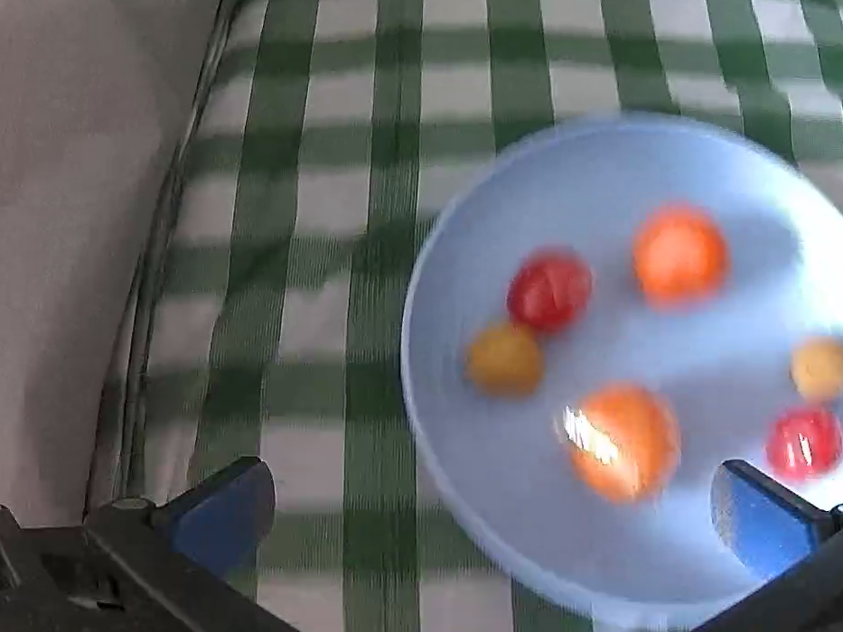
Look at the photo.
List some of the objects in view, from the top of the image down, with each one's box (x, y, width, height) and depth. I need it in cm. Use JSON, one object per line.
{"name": "orange fruit", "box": [632, 205, 97, 101], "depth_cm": 25.2}
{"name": "red fruit", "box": [506, 249, 87, 85], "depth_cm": 24.1}
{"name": "small yellow fruit", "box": [465, 321, 79, 75], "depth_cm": 23.6}
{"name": "orange fruit", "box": [562, 383, 118, 119], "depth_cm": 21.4}

